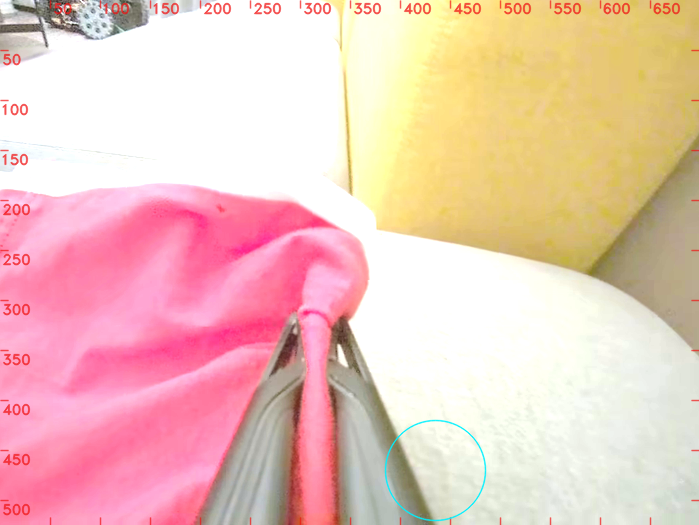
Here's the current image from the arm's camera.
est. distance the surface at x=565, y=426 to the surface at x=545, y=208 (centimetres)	27.3
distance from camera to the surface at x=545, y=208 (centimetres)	40.3
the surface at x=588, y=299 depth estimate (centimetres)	32.5
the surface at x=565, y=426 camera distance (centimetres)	18.9
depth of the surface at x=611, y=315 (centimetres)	30.9
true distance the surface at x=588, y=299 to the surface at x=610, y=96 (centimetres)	17.7
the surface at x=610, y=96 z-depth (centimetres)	33.8
